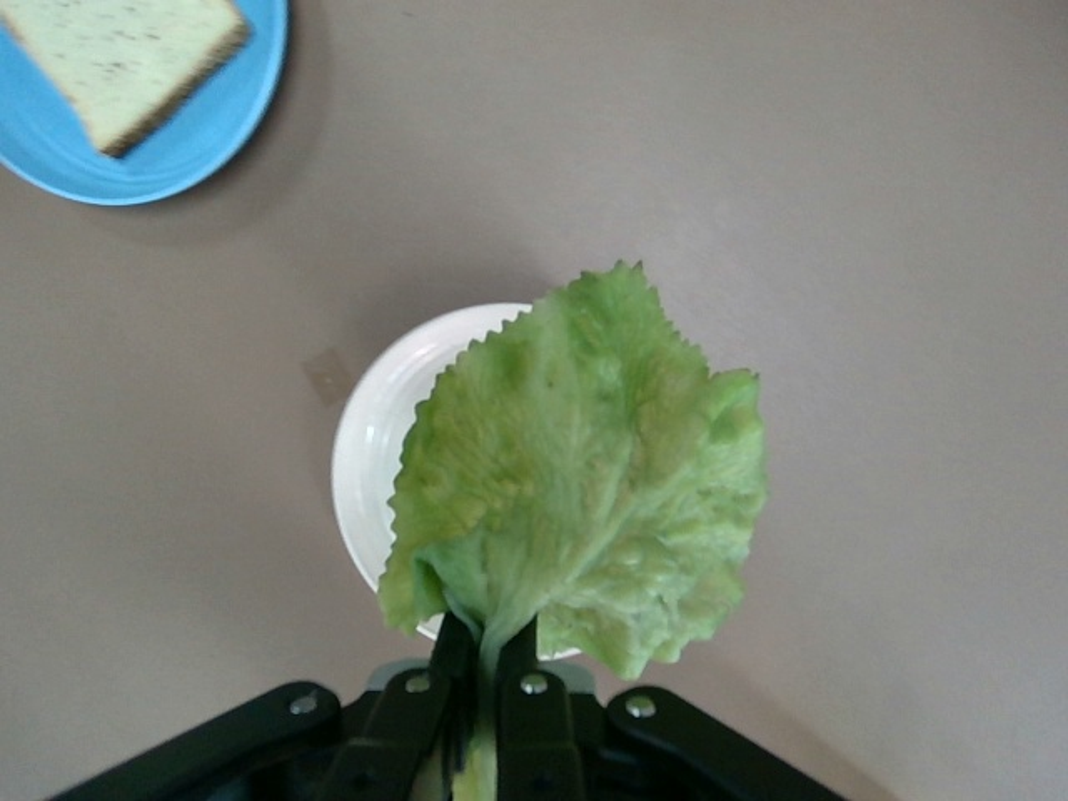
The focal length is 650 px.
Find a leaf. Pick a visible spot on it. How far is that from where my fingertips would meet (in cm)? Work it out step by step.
Where the fingertips would meet: pixel (495, 638), depth ≈ 16.4 cm
Leaf: pixel (583, 469), depth ≈ 14.6 cm
Forward = object depth - fingertip depth = 14.6 - 16.4 = -1.8 cm
Right of the fingertips ≈ 2.1 cm
Down from the fingertips ≈ -4.5 cm
Distance = sqrt(forward^2 + right^2 + down^2) = sqrt((-1.8)^2 + 2.1^2 + (-4.5)^2) = 5.3 cm
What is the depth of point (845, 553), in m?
0.36
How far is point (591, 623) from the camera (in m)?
0.15
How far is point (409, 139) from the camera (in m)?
0.35
